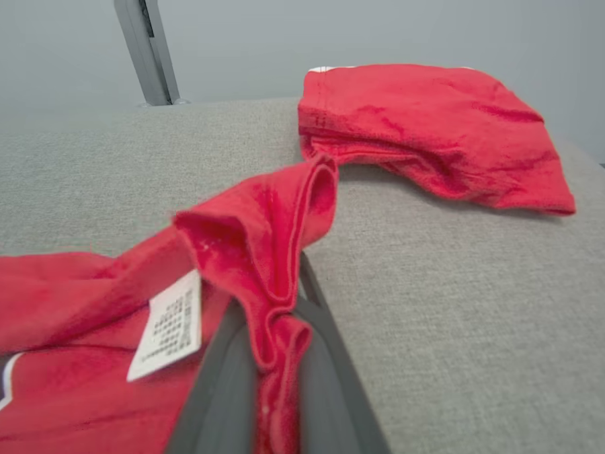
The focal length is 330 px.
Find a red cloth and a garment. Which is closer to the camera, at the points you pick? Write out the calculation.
Red cloth: pixel (425, 120), depth ≈ 19.7 cm
Garment: pixel (72, 426), depth ≈ 10.8 cm
Comparison: 10.8 < 19.7
Answer: garment
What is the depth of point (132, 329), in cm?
12.6
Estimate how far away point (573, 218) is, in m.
0.196
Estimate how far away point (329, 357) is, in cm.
6.6
